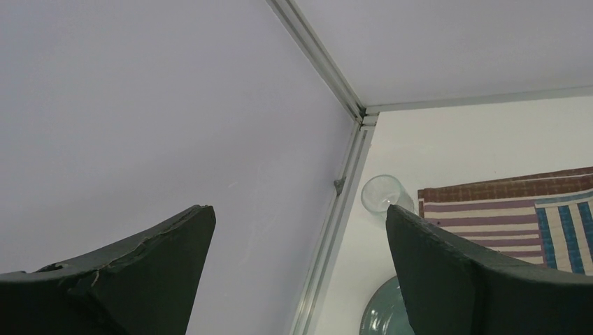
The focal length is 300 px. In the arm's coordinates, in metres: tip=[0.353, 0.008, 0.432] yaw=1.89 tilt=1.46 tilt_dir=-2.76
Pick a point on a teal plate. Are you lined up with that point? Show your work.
Teal plate: at (384, 321)
Where the gripper would land if lowered vertically: (440, 310)
Offset right in the image ~ -0.085 m
Offset up in the image ~ -0.011 m
Image right, in the arm's axes = (cos(yaw), sin(yaw)) = (cos(1.89), sin(1.89)) = (-0.314, 0.949)
Image up, in the arm's axes = (-sin(yaw), cos(yaw)) = (-0.949, -0.314)
Move = offset right * image right + offset up * image up = -0.085 * (-0.314, 0.949) + (-0.011) * (-0.949, -0.314) = (0.037, -0.077) m
Target = tip + move = (0.353, 0.008) + (0.037, -0.077) = (0.390, -0.069) m
Length of the move = sqrt(0.037**2 + (-0.077)**2) = 0.085 m
Lined up (within 0.02 m)? 0.085 >= 0.02, so no
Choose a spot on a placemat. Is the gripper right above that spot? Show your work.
Placemat: at (519, 214)
Where the gripper would land if lowered vertically: (440, 310)
Offset right in the image ~ 0.142 m
Offset up in the image ~ 0.121 m
Image right, in the arm's axes = (cos(yaw), sin(yaw)) = (cos(1.89), sin(1.89)) = (-0.314, 0.949)
Image up, in the arm's axes = (-sin(yaw), cos(yaw)) = (-0.949, -0.314)
Move = offset right * image right + offset up * image up = 0.142 * (-0.314, 0.949) + 0.121 * (-0.949, -0.314) = (-0.159, 0.097) m
Target = tip + move = (0.353, 0.008) + (-0.159, 0.097) = (0.194, 0.105) m
Length of the move = sqrt((-0.159)**2 + 0.097**2) = 0.186 m
Lined up (within 0.02 m)? 0.186 >= 0.02, so no
